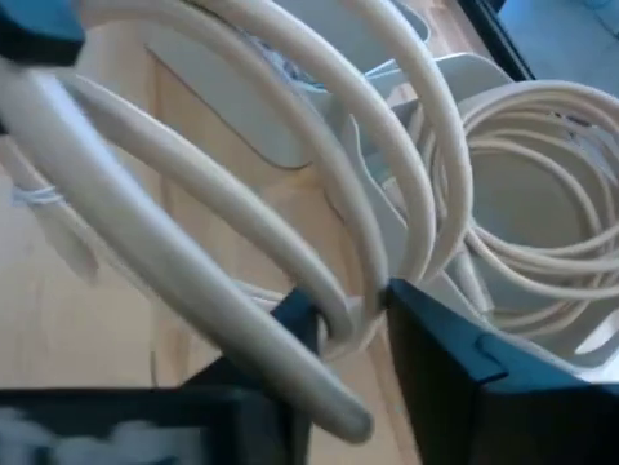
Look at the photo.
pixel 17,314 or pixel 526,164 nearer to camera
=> pixel 17,314
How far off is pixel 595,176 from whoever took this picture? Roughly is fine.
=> 251 mm
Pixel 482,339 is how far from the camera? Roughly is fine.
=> 73 mm
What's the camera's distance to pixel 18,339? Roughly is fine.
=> 206 mm
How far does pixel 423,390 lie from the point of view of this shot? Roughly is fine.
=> 85 mm
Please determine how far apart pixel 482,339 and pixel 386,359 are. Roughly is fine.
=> 181 mm
